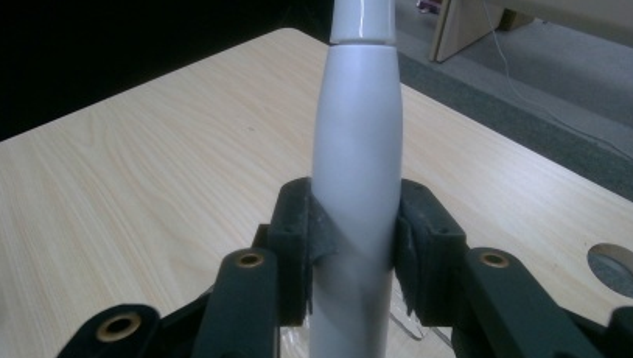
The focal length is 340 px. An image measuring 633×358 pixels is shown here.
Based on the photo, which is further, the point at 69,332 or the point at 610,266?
the point at 610,266

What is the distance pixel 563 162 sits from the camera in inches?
48.95

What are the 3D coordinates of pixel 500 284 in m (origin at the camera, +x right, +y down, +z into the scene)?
(0.033, 0.019, 0.061)

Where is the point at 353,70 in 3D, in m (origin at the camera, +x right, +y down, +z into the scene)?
(0.009, -0.027, 0.083)

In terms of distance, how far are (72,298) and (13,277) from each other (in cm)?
6.2

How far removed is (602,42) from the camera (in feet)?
5.89

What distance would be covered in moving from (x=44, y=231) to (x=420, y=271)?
1.219 ft

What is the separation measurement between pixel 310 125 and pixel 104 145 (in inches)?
9.46

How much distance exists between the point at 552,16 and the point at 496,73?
383 mm

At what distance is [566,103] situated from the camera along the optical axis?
1.47 metres

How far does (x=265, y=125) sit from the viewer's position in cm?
40.9

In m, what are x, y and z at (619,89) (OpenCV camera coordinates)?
(1.384, -0.408, 1.522)

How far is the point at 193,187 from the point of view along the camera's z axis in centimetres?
34.8

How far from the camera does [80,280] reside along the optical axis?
0.931 ft

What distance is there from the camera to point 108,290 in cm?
27.7

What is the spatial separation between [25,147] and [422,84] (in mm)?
1507

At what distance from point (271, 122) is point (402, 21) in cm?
189.3

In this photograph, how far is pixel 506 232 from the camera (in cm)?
30.3

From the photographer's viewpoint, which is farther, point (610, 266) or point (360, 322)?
point (610, 266)

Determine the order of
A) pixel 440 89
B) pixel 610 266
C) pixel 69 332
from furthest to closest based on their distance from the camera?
pixel 440 89 > pixel 610 266 > pixel 69 332

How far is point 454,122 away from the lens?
0.41 meters

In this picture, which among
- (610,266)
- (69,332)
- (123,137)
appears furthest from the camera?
(123,137)

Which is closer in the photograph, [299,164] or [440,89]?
[299,164]
